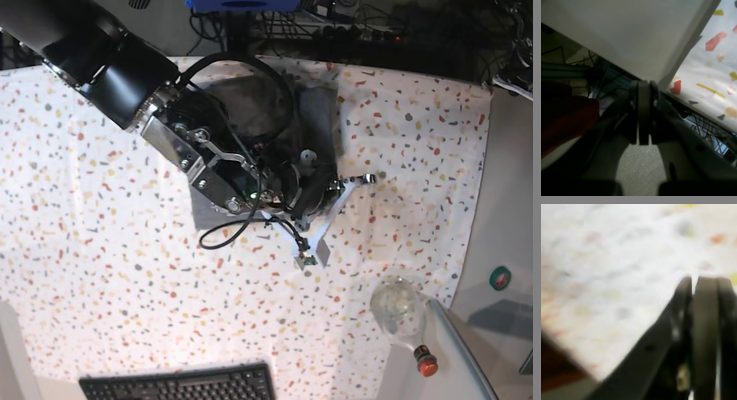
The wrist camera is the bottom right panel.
Let me know the depth of point x=715, y=369.
[a] 2.1 cm
[b] 9.0 cm
[c] 3.4 cm
[d] 5.5 cm
b
Let me know the depth of the table at x=619, y=207.
[a] 57.4 cm
[b] 28.7 cm
b
Let me know the depth of point x=622, y=314.
[a] 43.1 cm
[b] 30.1 cm
[c] 21.0 cm
[d] 14.7 cm
b
